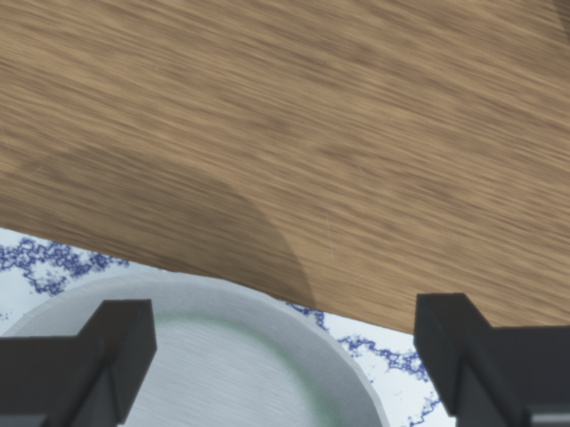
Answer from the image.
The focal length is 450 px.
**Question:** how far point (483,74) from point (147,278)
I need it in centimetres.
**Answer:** 15.8 centimetres

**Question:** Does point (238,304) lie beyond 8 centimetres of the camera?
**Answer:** yes

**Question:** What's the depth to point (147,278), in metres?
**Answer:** 0.167 metres

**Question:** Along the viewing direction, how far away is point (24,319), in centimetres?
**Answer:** 17.4 centimetres

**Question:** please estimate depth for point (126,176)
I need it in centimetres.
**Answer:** 20.1 centimetres

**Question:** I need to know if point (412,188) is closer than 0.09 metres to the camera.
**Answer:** no

